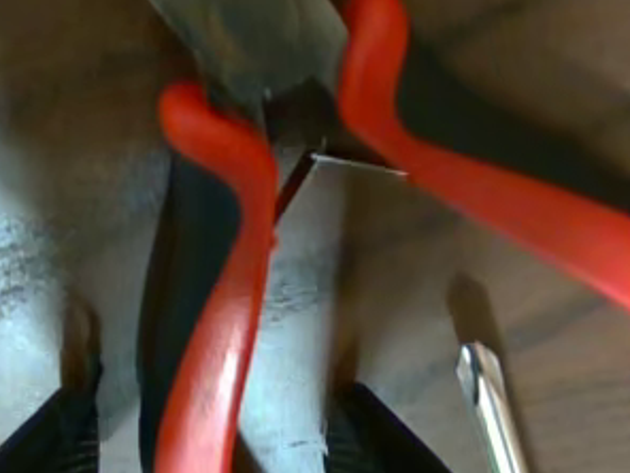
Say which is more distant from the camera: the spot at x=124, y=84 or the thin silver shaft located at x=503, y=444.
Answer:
Farther: the thin silver shaft located at x=503, y=444
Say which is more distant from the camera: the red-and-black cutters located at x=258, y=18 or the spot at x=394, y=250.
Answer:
Farther: the spot at x=394, y=250
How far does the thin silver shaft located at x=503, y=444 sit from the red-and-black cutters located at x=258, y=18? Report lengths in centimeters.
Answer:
It's about 7.4 cm.
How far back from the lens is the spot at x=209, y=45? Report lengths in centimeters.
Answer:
The spot at x=209, y=45 sits about 6.1 cm away.
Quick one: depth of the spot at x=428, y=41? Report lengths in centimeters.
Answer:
Its depth is about 7.3 cm.
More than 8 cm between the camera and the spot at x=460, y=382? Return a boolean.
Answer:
true
